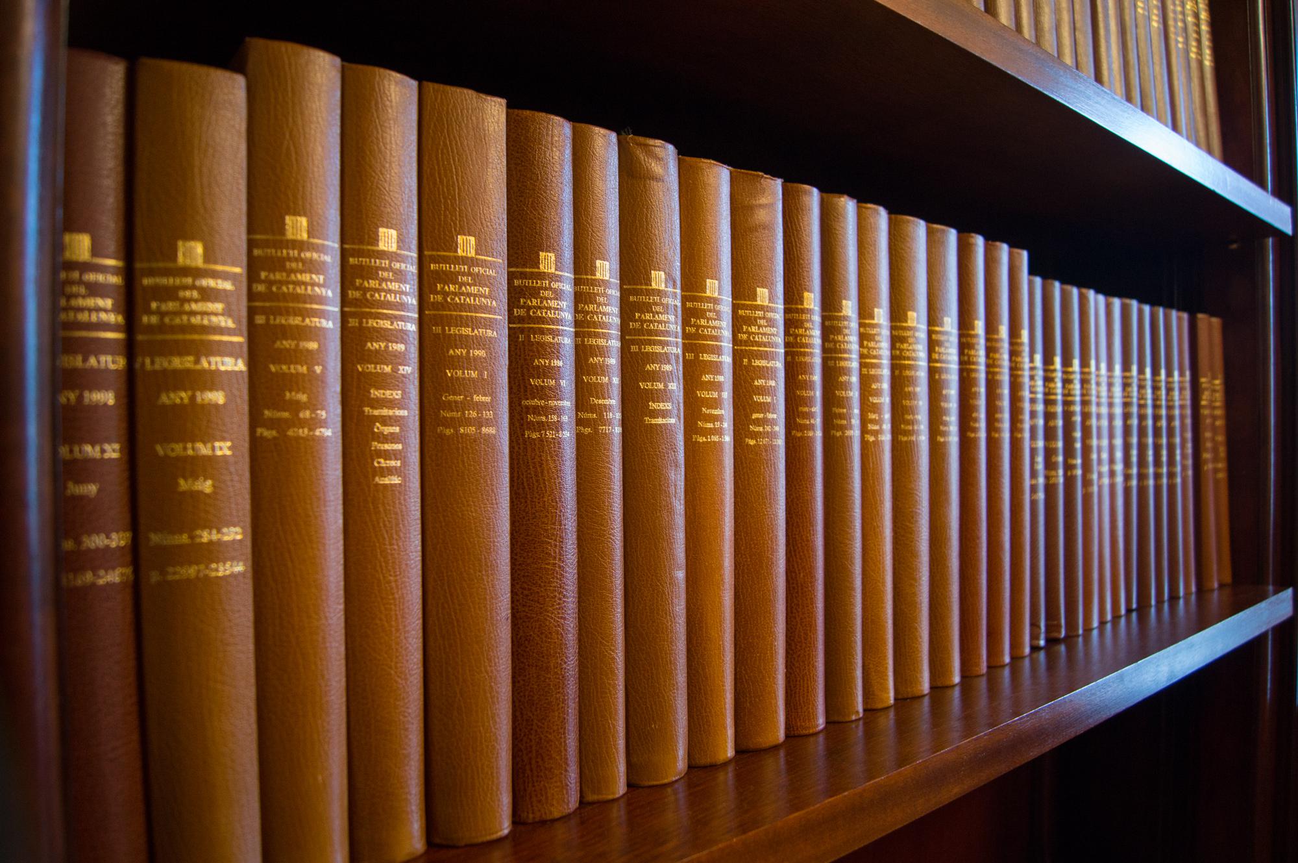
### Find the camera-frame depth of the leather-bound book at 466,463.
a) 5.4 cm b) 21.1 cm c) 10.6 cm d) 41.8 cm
d

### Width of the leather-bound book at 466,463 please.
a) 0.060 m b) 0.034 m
b

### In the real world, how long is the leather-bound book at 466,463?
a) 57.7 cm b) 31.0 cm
b

